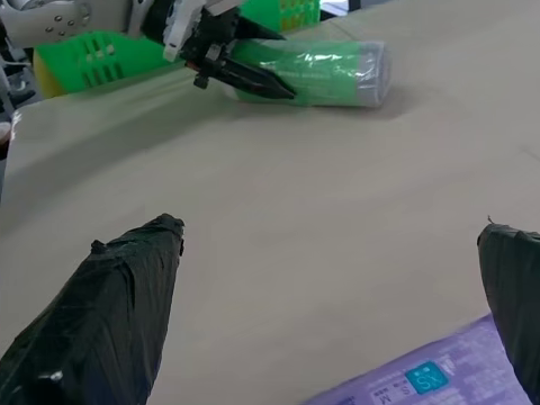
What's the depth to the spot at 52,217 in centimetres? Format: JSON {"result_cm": 34.6}
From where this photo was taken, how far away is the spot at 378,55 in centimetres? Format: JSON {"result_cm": 36.1}
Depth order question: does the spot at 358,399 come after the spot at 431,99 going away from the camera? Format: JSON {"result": false}
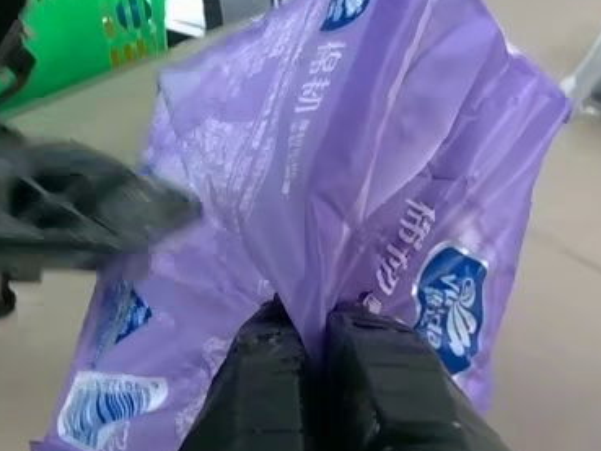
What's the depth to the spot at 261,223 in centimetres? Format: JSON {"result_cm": 10.1}
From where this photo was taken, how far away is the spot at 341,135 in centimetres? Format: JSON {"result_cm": 9.8}
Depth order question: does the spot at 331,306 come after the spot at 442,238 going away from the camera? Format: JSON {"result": false}
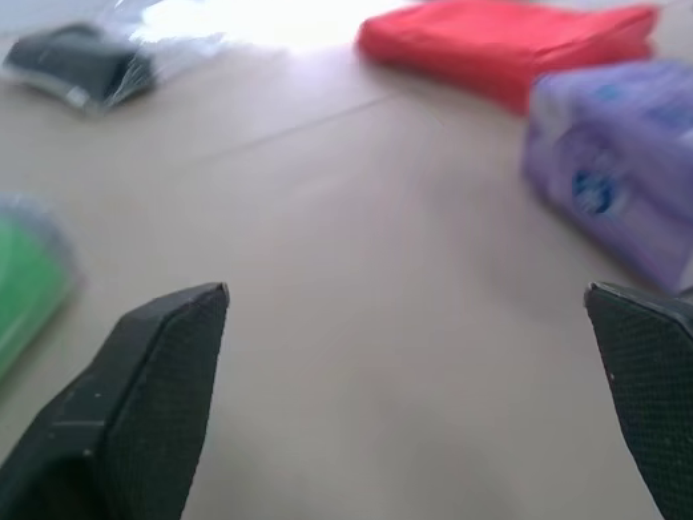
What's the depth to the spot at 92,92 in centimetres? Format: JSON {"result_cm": 41.5}
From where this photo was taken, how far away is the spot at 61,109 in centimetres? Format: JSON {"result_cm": 42.4}
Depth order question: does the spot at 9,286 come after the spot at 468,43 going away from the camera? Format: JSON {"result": false}
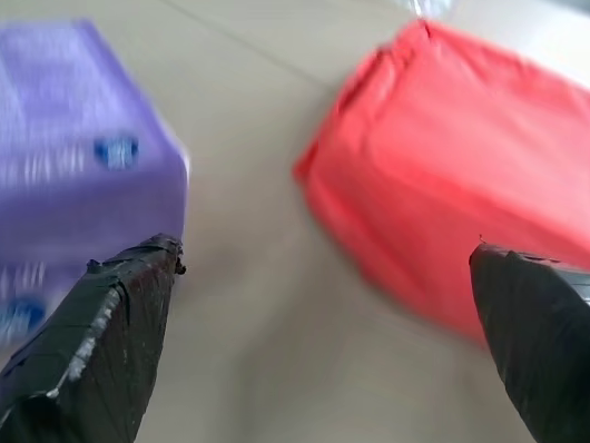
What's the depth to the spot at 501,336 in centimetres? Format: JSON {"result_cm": 8.6}
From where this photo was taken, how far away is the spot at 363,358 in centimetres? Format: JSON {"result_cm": 15.5}
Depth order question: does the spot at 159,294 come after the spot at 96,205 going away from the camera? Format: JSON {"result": false}
